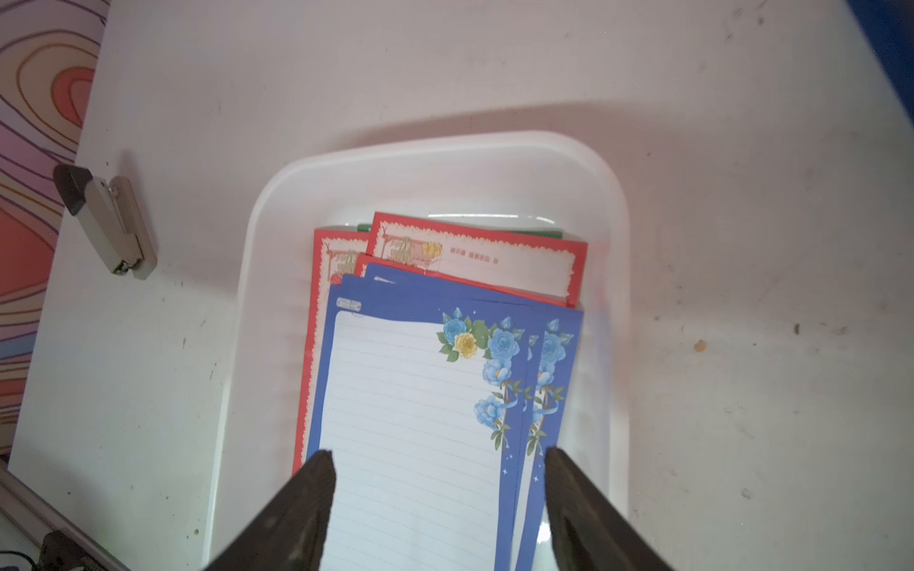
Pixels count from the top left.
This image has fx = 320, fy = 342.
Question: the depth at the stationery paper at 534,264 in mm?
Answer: 229 millimeters

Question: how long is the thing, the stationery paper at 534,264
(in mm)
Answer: 175 millimeters

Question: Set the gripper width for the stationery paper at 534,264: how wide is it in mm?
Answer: 37 millimeters

